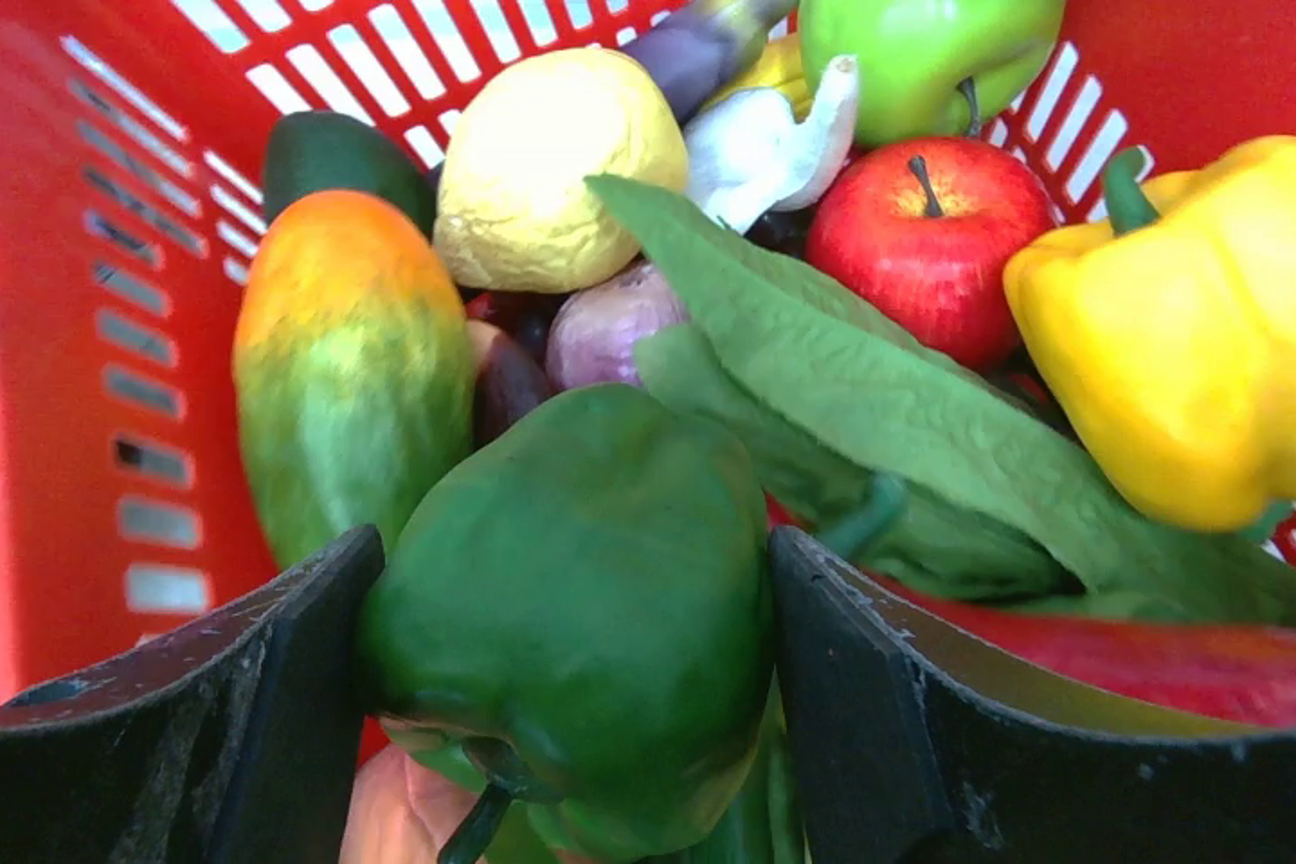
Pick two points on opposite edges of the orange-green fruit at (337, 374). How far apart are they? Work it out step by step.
Physical size ≈ 6.0 cm
Edges: (235, 386), (472, 360)
Size in pixels = √((472 - 235)² + (386 - 360)²) = 238 px
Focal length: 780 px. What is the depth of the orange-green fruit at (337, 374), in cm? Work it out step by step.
Distance from the camera = focal length × physical size / size in pixels = 780 × 6.0 / 238 = 19.7 cm
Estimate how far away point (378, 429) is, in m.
0.187
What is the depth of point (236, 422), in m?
0.214
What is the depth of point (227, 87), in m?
0.258
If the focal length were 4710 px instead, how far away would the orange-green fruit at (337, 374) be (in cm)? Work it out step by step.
Distance from the camera = focal length × physical size / size in pixels = 4710 × 6.0 / 238 = 118.7 cm
